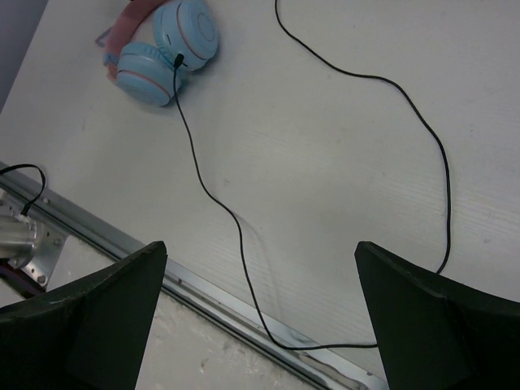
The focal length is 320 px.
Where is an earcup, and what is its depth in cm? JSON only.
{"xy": [184, 28], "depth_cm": 37.1}
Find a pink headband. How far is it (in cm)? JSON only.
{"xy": [134, 16], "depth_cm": 49.4}
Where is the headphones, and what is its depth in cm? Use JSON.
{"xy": [141, 68], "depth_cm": 38.2}
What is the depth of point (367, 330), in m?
0.295
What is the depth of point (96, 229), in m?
0.460
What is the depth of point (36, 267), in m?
0.479
